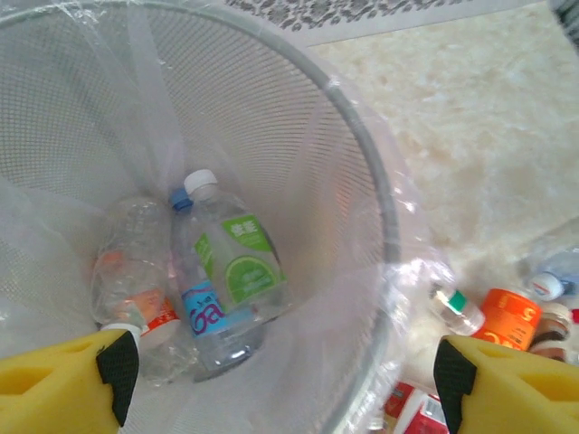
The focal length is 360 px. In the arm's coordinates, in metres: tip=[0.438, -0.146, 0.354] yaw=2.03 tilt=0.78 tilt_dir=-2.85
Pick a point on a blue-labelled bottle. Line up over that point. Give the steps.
Blue-labelled bottle: at (206, 316)
Where the gripper would land: (242, 339)
Error right in the image ~ -0.035 m
Error up in the image ~ 0.021 m
Image right, in the arm's axes = (cos(yaw), sin(yaw)) = (cos(2.03), sin(2.03)) = (-0.443, 0.896)
Image up, in the arm's axes = (-sin(yaw), cos(yaw)) = (-0.896, -0.443)
Move = error right * image right + error up * image up = -0.035 * (-0.443, 0.896) + 0.021 * (-0.896, -0.443) = (-0.003, -0.041) m
Target = tip + move = (0.438, -0.146) + (-0.003, -0.041) = (0.435, -0.187) m
Distance to move = sqrt((-0.003)**2 + (-0.041)**2) = 0.041 m
Already lined up (within 0.02 m)? 0.041 >= 0.02, so no
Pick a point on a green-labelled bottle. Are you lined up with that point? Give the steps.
Green-labelled bottle: at (237, 267)
Where the gripper would land: (242, 339)
Error right in the image ~ -0.008 m
Error up in the image ~ 0.062 m
Image right, in the arm's axes = (cos(yaw), sin(yaw)) = (cos(2.03), sin(2.03)) = (-0.443, 0.896)
Image up, in the arm's axes = (-sin(yaw), cos(yaw)) = (-0.896, -0.443)
Move = error right * image right + error up * image up = -0.008 * (-0.443, 0.896) + 0.062 * (-0.896, -0.443) = (-0.052, -0.035) m
Target = tip + move = (0.438, -0.146) + (-0.052, -0.035) = (0.386, -0.181) m
Distance to move = sqrt((-0.052)**2 + (-0.035)**2) = 0.063 m
Lined up (within 0.02 m)? 0.063 >= 0.02, so no
